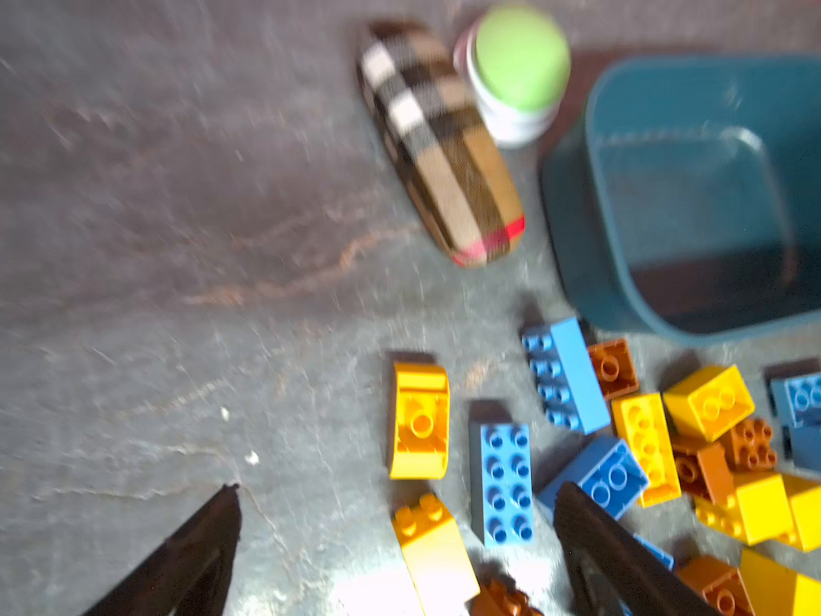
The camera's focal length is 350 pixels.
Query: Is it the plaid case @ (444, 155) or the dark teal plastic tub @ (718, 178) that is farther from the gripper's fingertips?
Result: the dark teal plastic tub
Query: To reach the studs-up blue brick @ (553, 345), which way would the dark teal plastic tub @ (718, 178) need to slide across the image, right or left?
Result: left
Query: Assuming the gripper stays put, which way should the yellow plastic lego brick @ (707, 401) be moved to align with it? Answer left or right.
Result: left
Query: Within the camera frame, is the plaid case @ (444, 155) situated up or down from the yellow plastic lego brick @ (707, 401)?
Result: up
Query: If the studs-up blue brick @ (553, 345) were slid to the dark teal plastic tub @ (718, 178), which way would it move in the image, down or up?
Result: up
